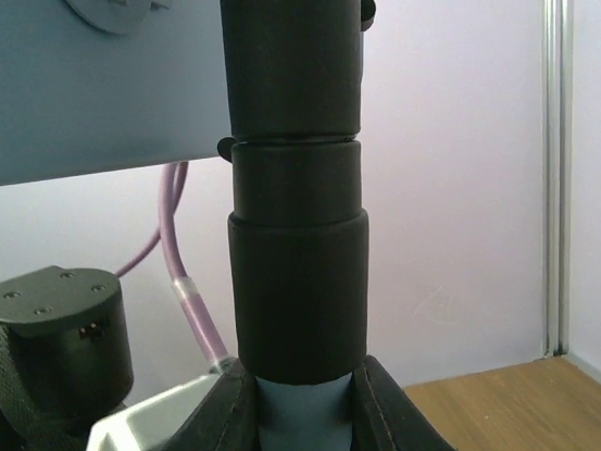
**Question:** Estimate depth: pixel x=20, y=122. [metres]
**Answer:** The depth is 0.094 m.

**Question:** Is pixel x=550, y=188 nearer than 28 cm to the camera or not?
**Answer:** Nope

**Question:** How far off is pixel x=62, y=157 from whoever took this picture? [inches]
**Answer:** Somewhere near 4.0 in.

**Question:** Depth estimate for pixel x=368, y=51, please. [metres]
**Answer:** That's 0.631 m.

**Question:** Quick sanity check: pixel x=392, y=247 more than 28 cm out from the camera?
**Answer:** Yep

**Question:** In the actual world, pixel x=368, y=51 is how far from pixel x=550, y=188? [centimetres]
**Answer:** My estimate is 37.3 cm.

